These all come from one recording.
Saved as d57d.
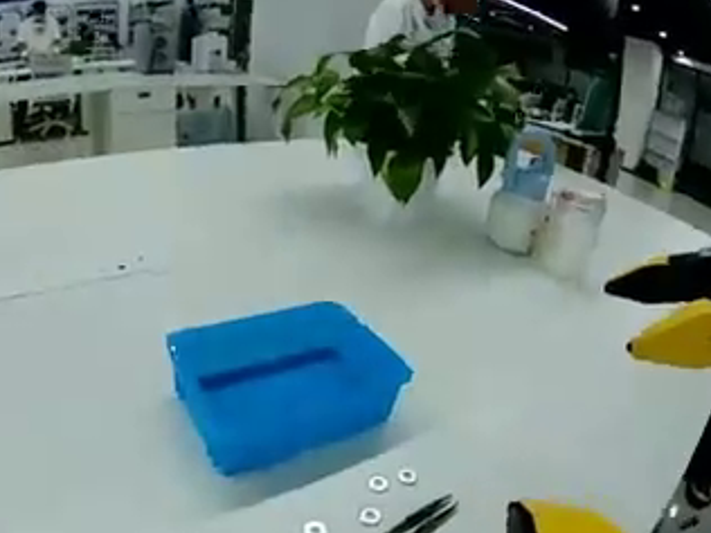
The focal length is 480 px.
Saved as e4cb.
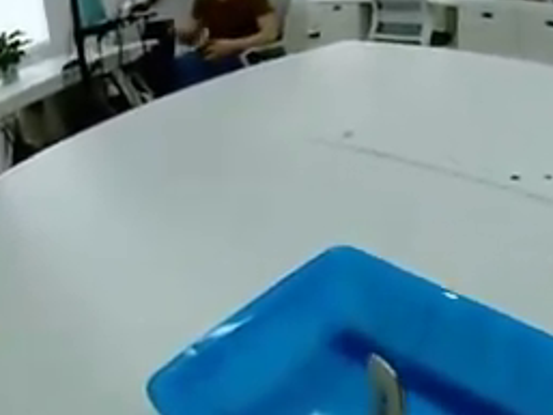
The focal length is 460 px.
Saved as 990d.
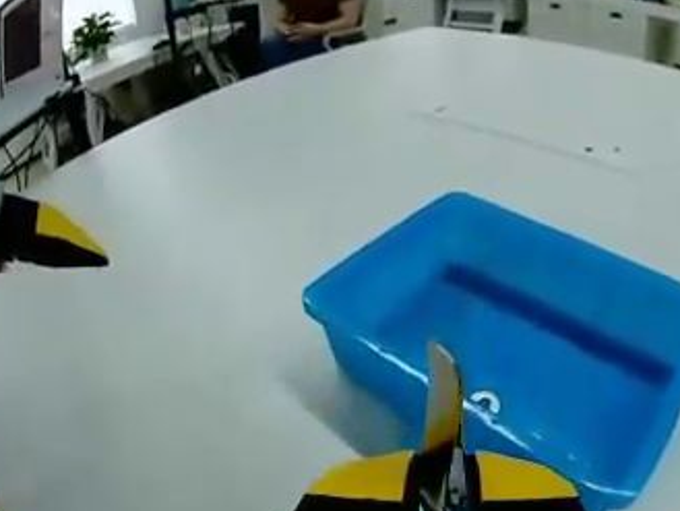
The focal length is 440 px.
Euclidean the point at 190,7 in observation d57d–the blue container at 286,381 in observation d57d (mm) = 5309
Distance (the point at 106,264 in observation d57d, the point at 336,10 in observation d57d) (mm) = 2420
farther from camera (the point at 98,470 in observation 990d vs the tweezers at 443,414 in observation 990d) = point at 98,470 in observation 990d
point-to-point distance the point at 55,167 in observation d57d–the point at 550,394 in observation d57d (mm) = 965
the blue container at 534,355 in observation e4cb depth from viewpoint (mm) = 157
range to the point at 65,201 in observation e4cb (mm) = 499
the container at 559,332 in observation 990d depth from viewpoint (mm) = 220
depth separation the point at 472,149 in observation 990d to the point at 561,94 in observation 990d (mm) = 112
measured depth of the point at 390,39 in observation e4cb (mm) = 2676
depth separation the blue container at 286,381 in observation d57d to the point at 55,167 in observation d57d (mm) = 419
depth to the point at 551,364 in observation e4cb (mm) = 151
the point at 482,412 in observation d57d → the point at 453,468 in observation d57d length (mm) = 80
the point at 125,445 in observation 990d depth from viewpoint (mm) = 217
